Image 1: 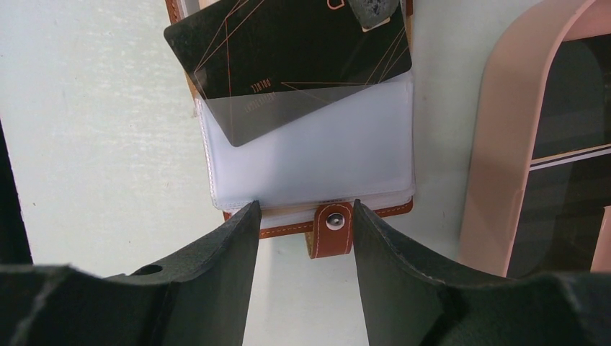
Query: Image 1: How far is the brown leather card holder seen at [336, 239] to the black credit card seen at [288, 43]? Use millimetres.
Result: 97 mm
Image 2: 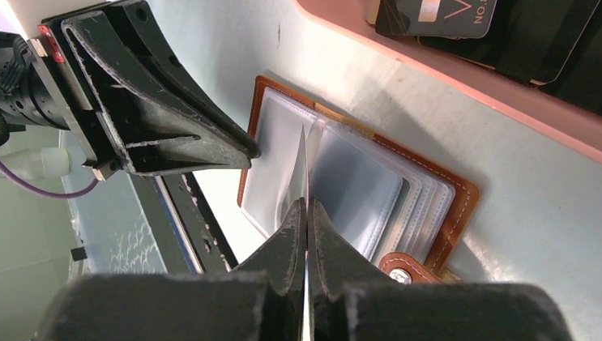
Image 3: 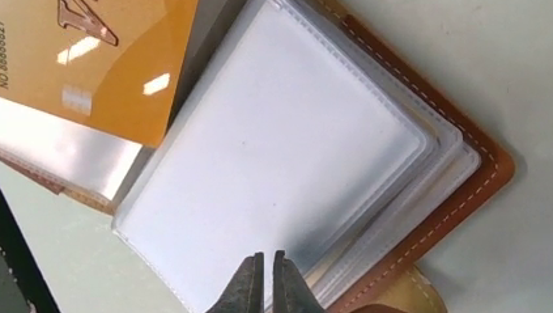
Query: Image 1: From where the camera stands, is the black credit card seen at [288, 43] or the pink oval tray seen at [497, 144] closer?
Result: the black credit card
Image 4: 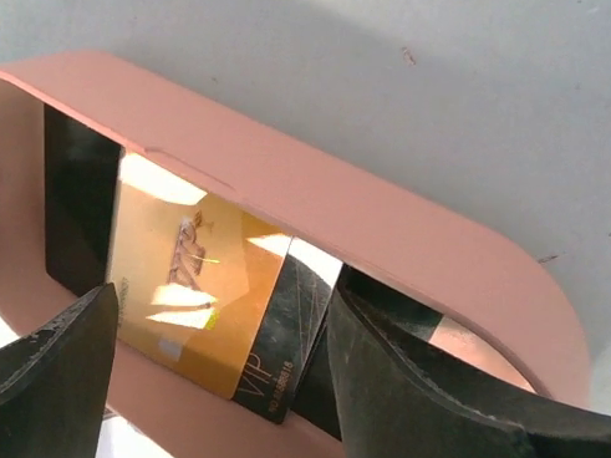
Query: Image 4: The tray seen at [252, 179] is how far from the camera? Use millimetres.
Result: 118 mm
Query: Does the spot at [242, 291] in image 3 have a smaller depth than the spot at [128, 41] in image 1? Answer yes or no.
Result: yes
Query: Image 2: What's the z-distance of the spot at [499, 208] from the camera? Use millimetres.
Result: 136 mm
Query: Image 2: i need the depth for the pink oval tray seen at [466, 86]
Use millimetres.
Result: 99 mm
